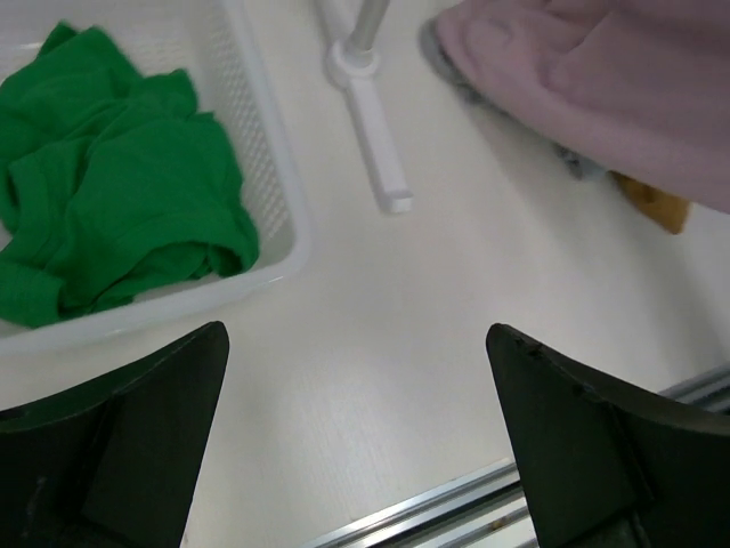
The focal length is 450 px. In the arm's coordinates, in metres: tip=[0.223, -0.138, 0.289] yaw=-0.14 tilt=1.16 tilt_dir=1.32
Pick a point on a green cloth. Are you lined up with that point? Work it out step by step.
Green cloth: pixel (120, 179)
Where the gripper would land if lowered straight down: (287, 381)
Error right in the picture: about -0.143 m
Error up in the picture: about 0.143 m
Picture right, in the arm's axes = (cos(yaw), sin(yaw)) = (cos(-0.14), sin(-0.14)) = (0.990, -0.140)
Picture up, in the arm's axes = (-sin(yaw), cos(yaw)) = (0.140, 0.990)
Move = error right * picture right + error up * picture up = -0.143 * (0.990, -0.140) + 0.143 * (0.140, 0.990) = (-0.122, 0.162) m
New position = tip + move = (0.223, -0.138) + (-0.122, 0.162) = (0.101, 0.024) m
Distance to move = sqrt((-0.122)^2 + 0.162^2) = 0.203 m
Lined up (within 0.02 m)? 0.203 >= 0.02, so no
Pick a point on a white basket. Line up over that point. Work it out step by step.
White basket: pixel (203, 37)
Where the gripper would land if lowered straight down: (287, 381)
Error right in the picture: about -0.105 m
Error up in the picture: about 0.324 m
Picture right, in the arm's axes = (cos(yaw), sin(yaw)) = (cos(-0.14), sin(-0.14)) = (0.990, -0.140)
Picture up, in the arm's axes = (-sin(yaw), cos(yaw)) = (0.140, 0.990)
Move = error right * picture right + error up * picture up = -0.105 * (0.990, -0.140) + 0.324 * (0.140, 0.990) = (-0.059, 0.335) m
New position = tip + move = (0.223, -0.138) + (-0.059, 0.335) = (0.164, 0.197) m
Distance to move = sqrt((-0.059)^2 + 0.335^2) = 0.340 m
Already lined up (within 0.02 m)? 0.340 >= 0.02, so no
